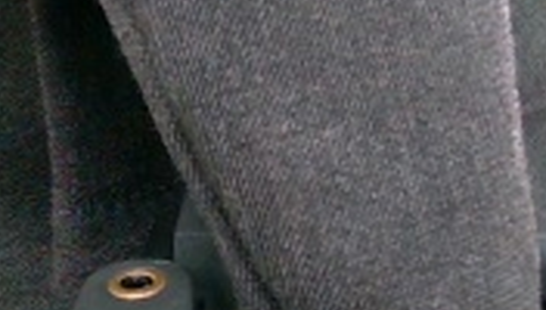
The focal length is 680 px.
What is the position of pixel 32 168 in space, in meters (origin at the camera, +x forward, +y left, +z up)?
(0.112, 0.039, -0.002)

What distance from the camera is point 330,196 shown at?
7.2 centimetres

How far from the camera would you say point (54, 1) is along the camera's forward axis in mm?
101

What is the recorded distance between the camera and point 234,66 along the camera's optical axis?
71 mm

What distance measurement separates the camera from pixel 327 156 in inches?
2.82

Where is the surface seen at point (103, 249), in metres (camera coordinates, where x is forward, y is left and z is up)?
(0.104, 0.026, -0.015)

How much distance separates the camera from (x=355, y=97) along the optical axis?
7.1cm

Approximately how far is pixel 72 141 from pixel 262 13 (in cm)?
4.6

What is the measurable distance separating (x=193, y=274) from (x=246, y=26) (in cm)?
2.9

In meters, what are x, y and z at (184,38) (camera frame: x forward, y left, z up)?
(0.071, 0.009, 0.012)

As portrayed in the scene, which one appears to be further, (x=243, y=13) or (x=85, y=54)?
(x=85, y=54)

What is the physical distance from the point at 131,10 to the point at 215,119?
0.048 feet

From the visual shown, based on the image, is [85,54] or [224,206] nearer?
[224,206]

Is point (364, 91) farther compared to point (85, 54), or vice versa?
point (85, 54)

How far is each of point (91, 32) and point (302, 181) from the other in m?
0.049

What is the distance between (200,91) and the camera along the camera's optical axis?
0.233 feet

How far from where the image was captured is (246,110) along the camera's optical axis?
0.232 ft

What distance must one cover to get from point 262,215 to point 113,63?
45 millimetres

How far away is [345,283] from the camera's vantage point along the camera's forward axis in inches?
2.82

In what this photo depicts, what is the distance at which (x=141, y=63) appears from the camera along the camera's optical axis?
0.240ft
